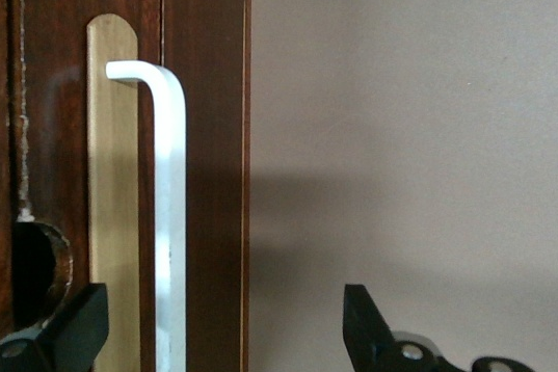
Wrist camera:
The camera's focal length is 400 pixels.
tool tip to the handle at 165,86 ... 91 mm.
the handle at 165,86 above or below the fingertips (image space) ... Above.
